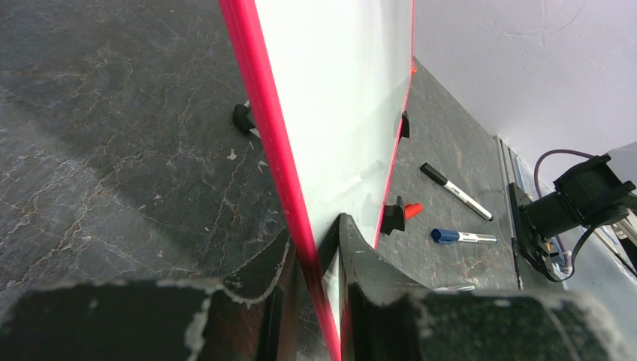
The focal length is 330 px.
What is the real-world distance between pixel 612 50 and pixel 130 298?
87.9 centimetres

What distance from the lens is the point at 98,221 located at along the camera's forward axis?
161 millimetres

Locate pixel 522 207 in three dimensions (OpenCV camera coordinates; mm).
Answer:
(337, 42, 549)

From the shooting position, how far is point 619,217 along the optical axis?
0.44m

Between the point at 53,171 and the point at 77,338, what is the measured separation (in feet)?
0.57

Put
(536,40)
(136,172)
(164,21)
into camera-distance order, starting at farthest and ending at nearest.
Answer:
(536,40) → (164,21) → (136,172)

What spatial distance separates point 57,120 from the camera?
175mm

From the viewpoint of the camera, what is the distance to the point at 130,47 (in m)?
0.23

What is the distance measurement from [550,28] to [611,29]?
0.10 m

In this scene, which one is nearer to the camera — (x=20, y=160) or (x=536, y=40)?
(x=20, y=160)

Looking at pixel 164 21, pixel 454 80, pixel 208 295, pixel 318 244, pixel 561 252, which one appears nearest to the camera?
pixel 208 295

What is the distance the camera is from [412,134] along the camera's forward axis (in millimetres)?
467

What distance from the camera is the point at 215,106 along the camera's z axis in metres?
0.26

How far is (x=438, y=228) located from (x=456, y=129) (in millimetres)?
312

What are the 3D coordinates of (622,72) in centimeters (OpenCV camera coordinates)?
(59.6, -21.9, 64.5)

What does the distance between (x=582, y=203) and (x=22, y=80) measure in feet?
2.02

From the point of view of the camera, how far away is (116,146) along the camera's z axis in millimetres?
188

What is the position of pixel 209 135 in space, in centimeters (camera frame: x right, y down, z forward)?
(-8.2, -3.4, 23.5)

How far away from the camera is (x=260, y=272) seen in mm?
81

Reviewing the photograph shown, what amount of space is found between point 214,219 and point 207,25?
0.20m

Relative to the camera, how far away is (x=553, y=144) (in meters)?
0.76

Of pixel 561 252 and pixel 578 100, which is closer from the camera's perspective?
pixel 561 252

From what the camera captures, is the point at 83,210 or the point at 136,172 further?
the point at 136,172
